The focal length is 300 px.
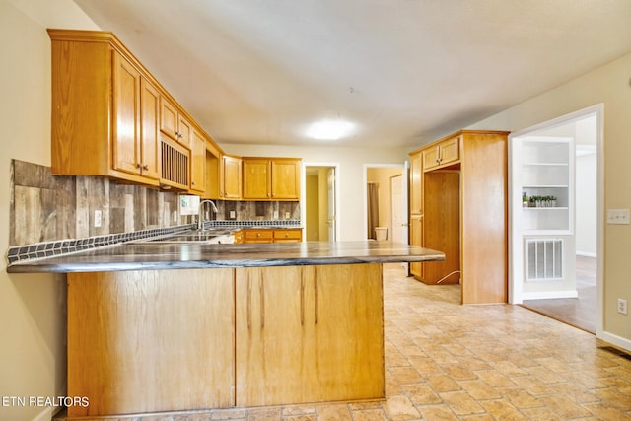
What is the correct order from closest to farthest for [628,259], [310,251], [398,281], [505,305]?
[310,251]
[628,259]
[505,305]
[398,281]

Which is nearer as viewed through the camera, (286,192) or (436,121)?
(436,121)

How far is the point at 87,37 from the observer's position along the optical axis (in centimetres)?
170

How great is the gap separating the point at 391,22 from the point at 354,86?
1064 mm

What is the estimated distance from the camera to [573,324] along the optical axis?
10.2 ft

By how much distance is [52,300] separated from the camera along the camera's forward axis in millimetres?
1712

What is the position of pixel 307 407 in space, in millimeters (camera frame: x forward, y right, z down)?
(1807, -50, 1186)

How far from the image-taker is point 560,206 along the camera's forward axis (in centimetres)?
410

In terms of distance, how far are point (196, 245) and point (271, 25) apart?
5.58 ft

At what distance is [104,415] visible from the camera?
1723mm

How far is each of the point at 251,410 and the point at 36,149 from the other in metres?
1.88

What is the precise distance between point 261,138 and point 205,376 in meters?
4.29

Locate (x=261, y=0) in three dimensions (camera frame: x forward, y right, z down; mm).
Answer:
(1839, -329, -1286)

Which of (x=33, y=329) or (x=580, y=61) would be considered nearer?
(x=33, y=329)

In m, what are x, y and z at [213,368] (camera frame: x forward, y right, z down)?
(1.77, -0.60, 0.93)

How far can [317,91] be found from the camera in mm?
3254

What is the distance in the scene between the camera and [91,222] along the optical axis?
6.74 feet

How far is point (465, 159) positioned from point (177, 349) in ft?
12.1

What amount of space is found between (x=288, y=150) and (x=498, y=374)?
4.86m

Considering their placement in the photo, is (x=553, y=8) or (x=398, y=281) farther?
(x=398, y=281)

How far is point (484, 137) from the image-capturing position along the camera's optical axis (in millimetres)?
3818

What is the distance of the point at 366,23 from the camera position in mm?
2076

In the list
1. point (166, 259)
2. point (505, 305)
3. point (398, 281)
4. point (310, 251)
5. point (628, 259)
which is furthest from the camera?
point (398, 281)
